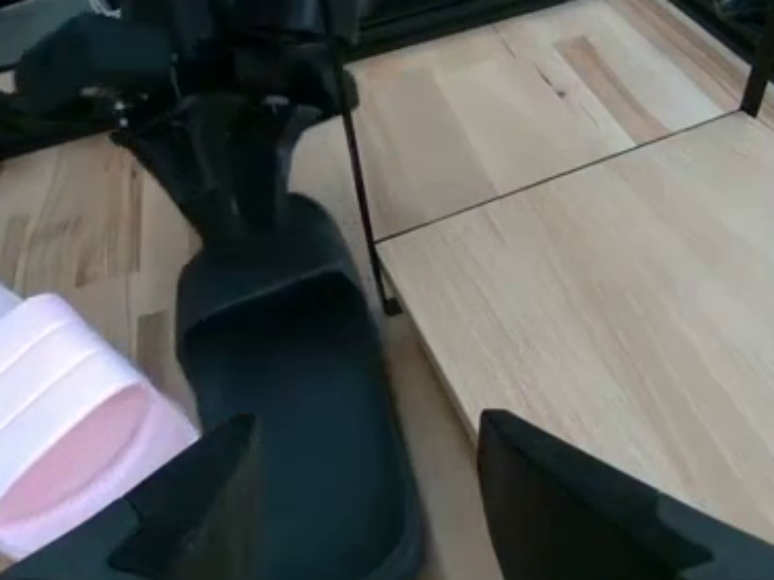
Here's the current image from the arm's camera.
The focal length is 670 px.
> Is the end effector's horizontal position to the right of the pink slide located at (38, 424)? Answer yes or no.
Yes.
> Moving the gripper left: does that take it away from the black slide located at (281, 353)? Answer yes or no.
No.
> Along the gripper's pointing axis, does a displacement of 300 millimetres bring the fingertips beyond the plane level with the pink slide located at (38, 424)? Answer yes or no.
Yes.
